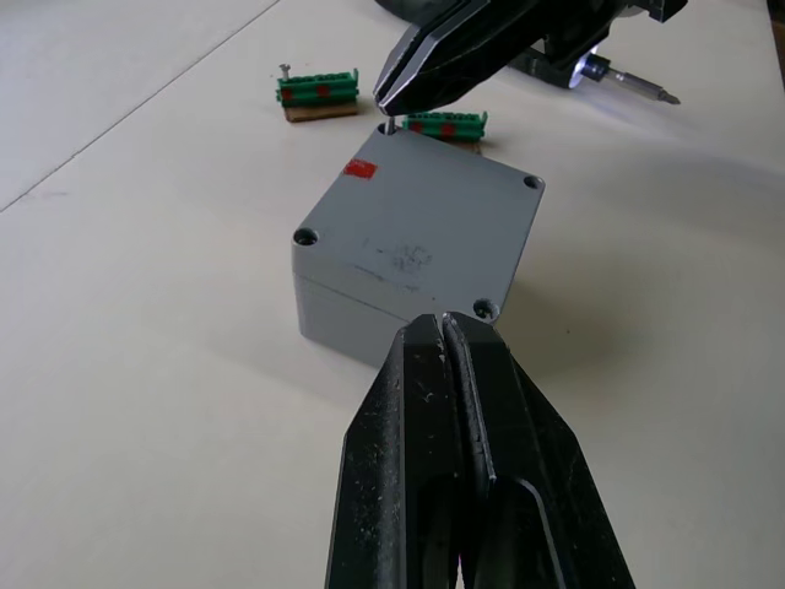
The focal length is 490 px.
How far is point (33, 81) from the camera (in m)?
0.27
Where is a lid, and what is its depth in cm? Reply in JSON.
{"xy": [422, 226], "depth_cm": 16.8}
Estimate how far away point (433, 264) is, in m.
0.16
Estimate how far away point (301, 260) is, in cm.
16.1
